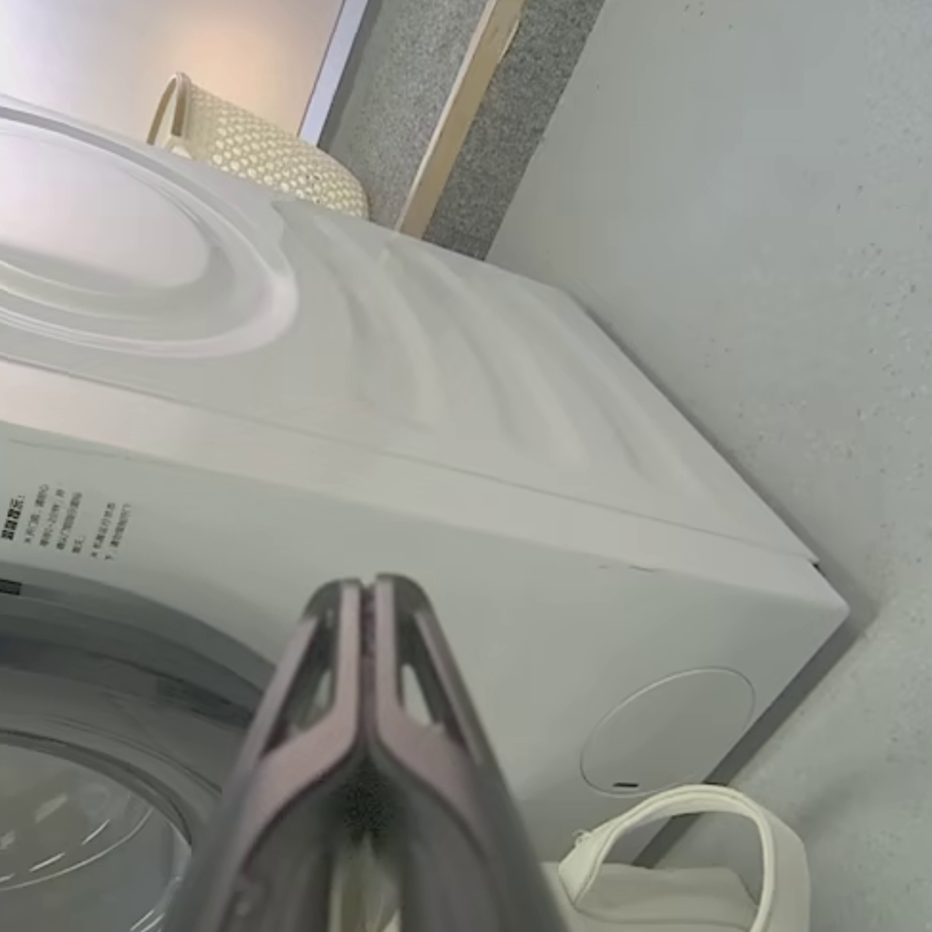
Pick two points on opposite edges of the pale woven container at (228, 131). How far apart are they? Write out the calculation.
True size: about 24.1 cm
Edge pixels: (158, 105), (358, 181)
Apparent size = sqrt((358 - 158)^2 + (181 - 105)^2) = 214 px
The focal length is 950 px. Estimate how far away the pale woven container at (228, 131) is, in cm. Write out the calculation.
Depth = focal length * true size / apparent size = 950 * 24.1 / 214 = 107.0 cm
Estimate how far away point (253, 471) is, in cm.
41.0
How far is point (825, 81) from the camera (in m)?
0.711
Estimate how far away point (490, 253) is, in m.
1.144
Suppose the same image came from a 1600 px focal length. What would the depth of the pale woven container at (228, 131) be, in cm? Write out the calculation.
Depth = focal length * true size / apparent size = 1600 * 24.1 / 214 = 180.2 cm
